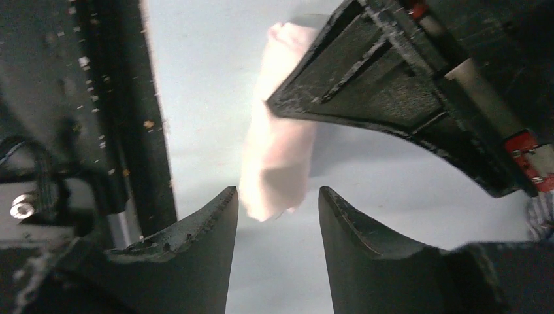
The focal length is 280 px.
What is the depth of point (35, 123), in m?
0.16
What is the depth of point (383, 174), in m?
0.24
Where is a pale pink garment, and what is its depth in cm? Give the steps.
Location: (279, 137)
Edges: (252, 118), (316, 128)
Size in the image = √((316 - 252)² + (128 - 118)²) = 65 px
True size ≈ 4.1 cm
Distance = focal length × true size / size in the image = 280 × 4.1 / 65 = 17.7 cm
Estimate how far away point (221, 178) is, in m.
0.21
